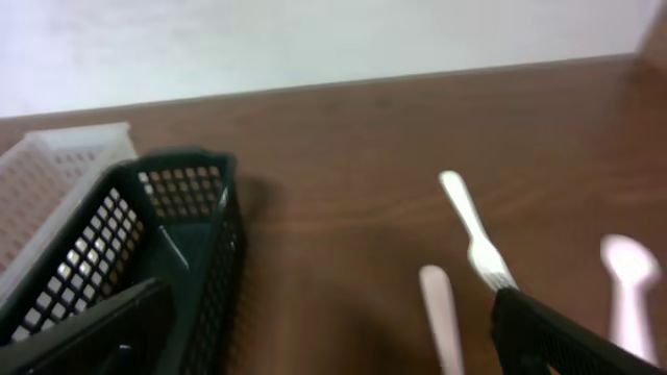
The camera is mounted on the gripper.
Could you estimate how far the fork is from the fingertips of the gripper? No need to be exact. Answer in a sentence.

I estimate 27 cm.

In gripper-forward terms, how far away is the black container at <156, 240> from the tips? No need to be exact. Tell me briefly.

About 23 cm along the axis.

Find the offset of the utensil handle from the fingertip point, expressed in the gripper frame. No need to be exact. Answer in a sentence.

Move 9 cm right, 14 cm down and 13 cm forward.

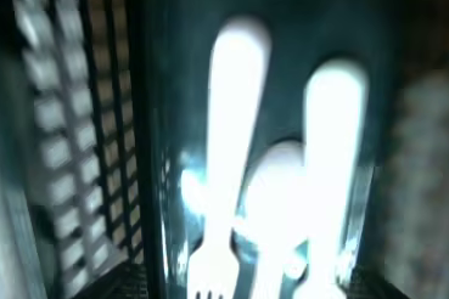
Could you estimate how far the forks at <212, 176> is from the fingertips of the gripper? No need to be exact. Answer in a sentence.

I estimate 10 cm.

